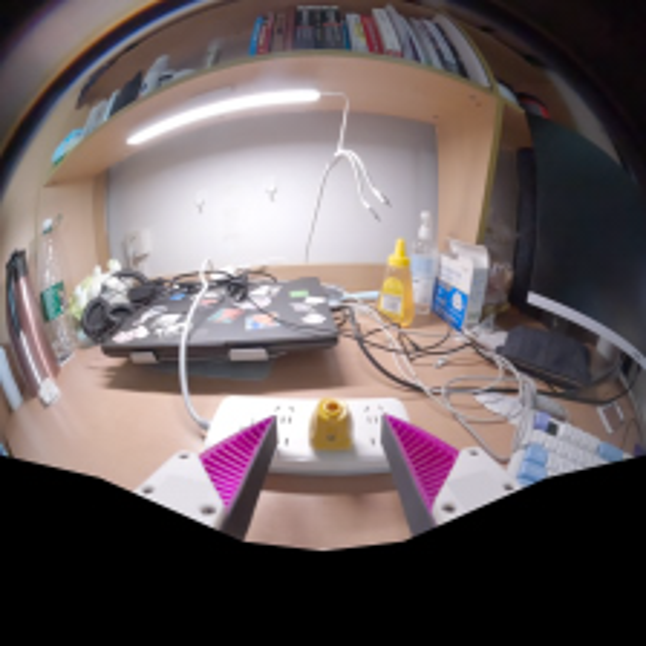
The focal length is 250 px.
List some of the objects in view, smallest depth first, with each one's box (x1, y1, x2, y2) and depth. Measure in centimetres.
1. yellow plug adapter: [311, 398, 352, 450]; 16.0 cm
2. white power strip: [205, 395, 410, 476]; 17.6 cm
3. black laptop: [101, 277, 337, 363]; 32.2 cm
4. blue and white box: [433, 239, 490, 329]; 38.6 cm
5. yellow glue bottle: [378, 239, 415, 326]; 41.4 cm

